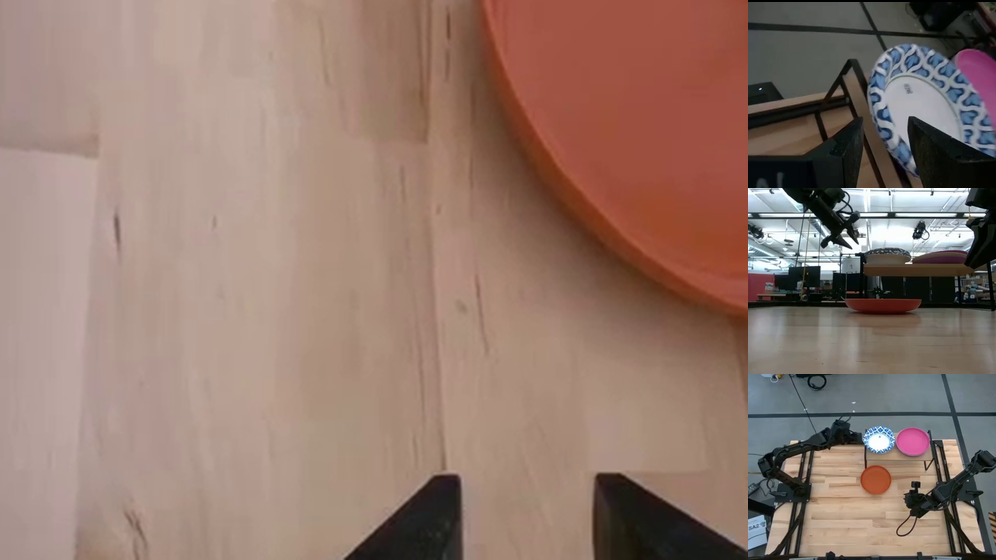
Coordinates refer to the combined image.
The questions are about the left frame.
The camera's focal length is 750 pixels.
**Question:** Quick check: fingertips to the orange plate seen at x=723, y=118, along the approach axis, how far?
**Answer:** 19.8cm

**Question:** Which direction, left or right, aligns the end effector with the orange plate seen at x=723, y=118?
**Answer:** right

